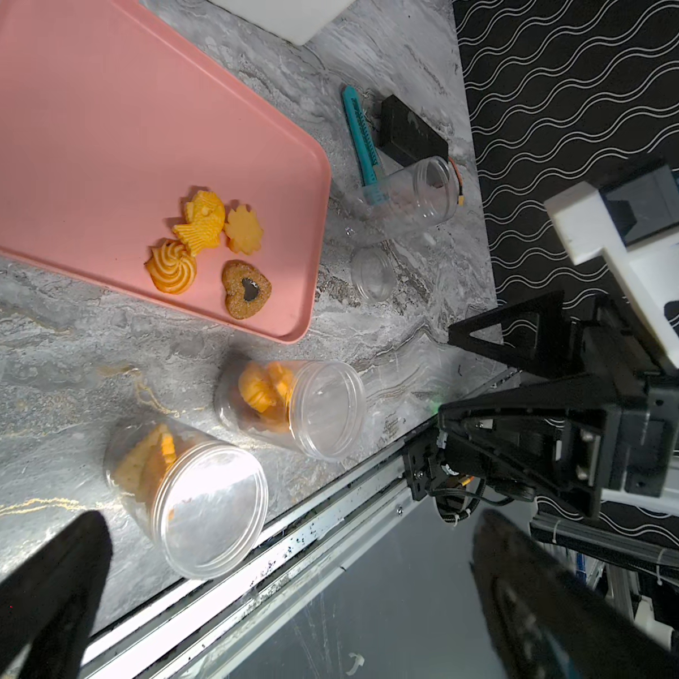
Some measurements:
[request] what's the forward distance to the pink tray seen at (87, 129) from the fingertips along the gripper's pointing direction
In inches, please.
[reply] 9.9 inches ahead.
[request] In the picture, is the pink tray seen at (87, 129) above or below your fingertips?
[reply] The pink tray seen at (87, 129) appears above the fingertips in the picture.
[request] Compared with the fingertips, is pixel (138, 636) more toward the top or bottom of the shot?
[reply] Pixel (138, 636) is nearer the bottom of the shot than the fingertips.
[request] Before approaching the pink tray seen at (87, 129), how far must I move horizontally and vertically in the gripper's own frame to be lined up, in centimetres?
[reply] The gripper should go 15.3 centimetres left and 8.0 centimetres up.
